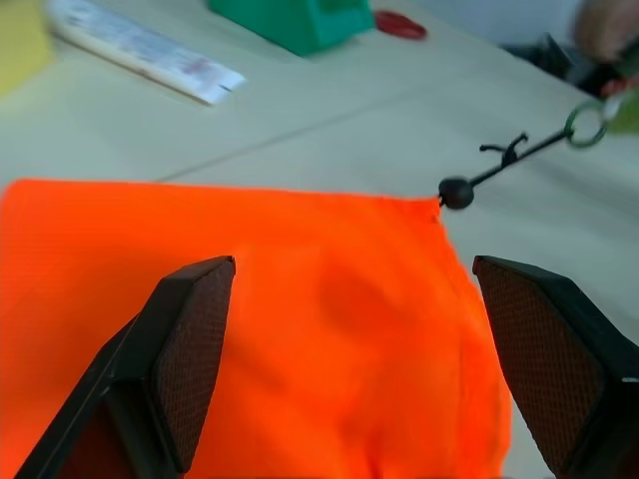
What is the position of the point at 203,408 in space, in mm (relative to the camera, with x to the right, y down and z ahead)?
(-23, 33, 78)

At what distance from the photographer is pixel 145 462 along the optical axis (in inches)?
2.46

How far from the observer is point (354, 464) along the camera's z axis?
14.6 centimetres

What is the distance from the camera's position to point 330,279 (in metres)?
0.197

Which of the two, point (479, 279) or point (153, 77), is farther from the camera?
point (153, 77)

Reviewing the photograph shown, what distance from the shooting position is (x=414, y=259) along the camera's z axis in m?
0.221

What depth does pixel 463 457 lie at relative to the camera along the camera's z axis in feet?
0.531

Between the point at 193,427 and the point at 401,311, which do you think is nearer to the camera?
the point at 193,427

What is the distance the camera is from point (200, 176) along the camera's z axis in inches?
9.81

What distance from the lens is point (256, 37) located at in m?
0.435

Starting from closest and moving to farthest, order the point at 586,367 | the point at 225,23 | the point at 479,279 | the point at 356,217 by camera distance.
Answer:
the point at 586,367 → the point at 479,279 → the point at 356,217 → the point at 225,23

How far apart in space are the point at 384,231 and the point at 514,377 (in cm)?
15.5

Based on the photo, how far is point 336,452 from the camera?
0.482 ft

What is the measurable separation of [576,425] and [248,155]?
0.252 m

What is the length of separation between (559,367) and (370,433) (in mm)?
105

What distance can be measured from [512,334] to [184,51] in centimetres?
34.3

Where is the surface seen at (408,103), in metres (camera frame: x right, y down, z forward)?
(0.094, -0.145, 0.414)

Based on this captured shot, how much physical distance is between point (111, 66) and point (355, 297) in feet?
0.935

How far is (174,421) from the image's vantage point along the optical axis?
0.213 feet

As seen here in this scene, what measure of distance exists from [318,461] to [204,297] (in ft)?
0.315

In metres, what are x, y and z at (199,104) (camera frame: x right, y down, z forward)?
(-0.096, -0.109, 0.313)

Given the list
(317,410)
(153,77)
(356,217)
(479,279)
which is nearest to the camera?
(479,279)

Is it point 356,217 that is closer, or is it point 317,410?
point 317,410
